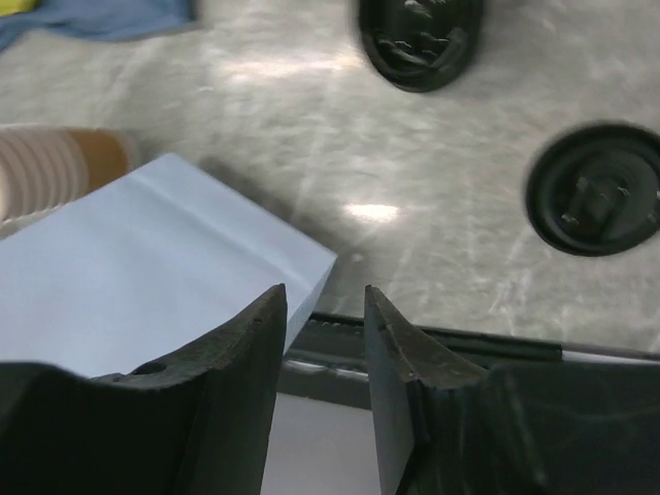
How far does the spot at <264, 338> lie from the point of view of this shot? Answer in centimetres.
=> 11.0 centimetres.
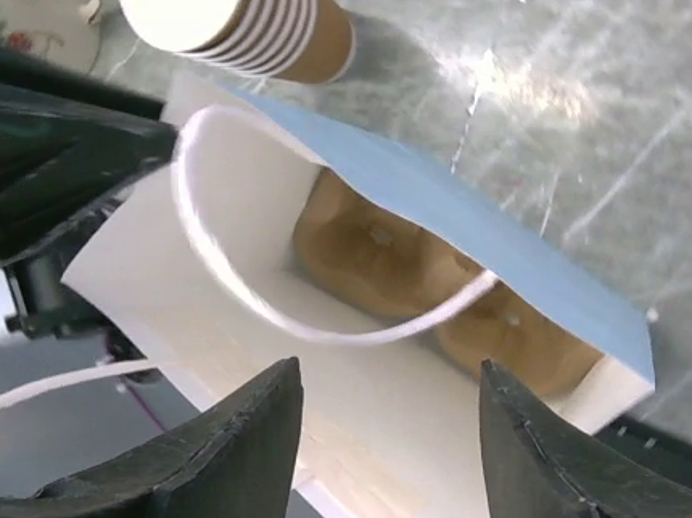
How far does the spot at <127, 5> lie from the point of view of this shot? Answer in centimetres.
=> 39.5 centimetres.
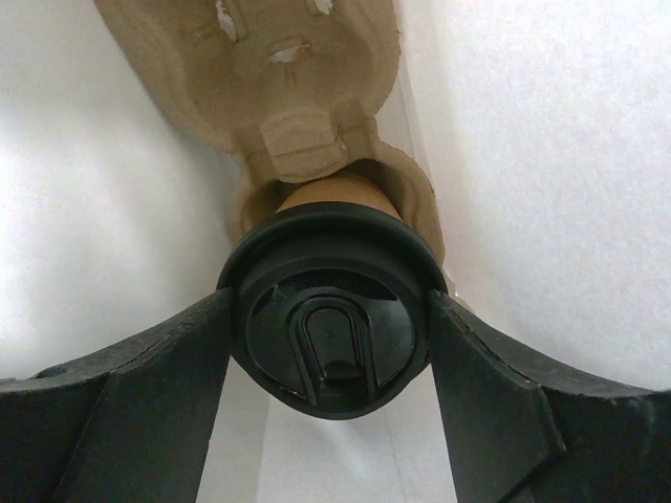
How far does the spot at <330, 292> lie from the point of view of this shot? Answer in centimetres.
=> 14.0 centimetres.
